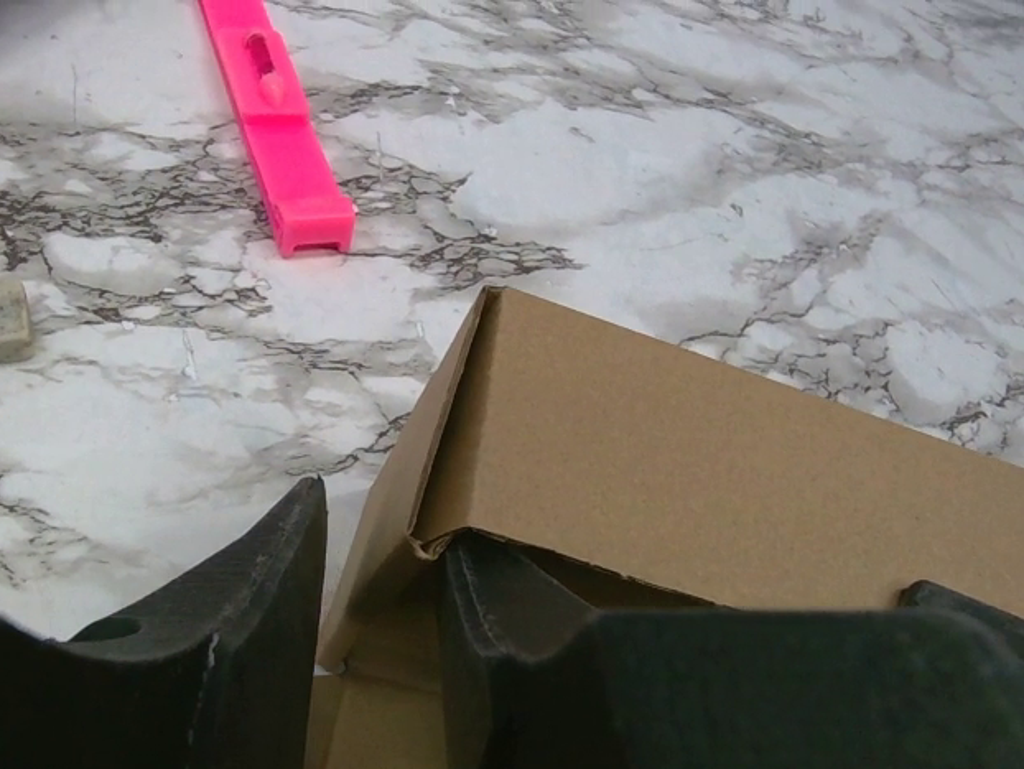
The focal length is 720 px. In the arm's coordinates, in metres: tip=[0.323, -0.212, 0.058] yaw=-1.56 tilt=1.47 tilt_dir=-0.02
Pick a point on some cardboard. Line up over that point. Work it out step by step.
Cardboard: pixel (596, 445)
Going straight down, the gripper lands at: (376, 493)
Offset right in the image ≈ 0.025 m
Offset up in the image ≈ -0.010 m (measured in the arm's xy plane; from this camera angle, the point appears above the landing spot)
Image right, in the arm's axes = (cos(yaw), sin(yaw)) = (cos(-1.56), sin(-1.56)) = (0.011, -1.000)
Image up, in the arm's axes = (-sin(yaw), cos(yaw)) = (1.000, 0.011)
Move = offset right × image right + offset up × image up = 0.025 × (0.011, -1.000) + (-0.010) × (1.000, 0.011) = (-0.010, -0.025) m
Goal = tip + move = (0.323, -0.212) + (-0.010, -0.025) = (0.313, -0.237) m
Length of the move = √((-0.010)² + (-0.025)²) = 0.027 m
Lined up already (within 0.02 m)? 0.027 ≥ 0.02, so no
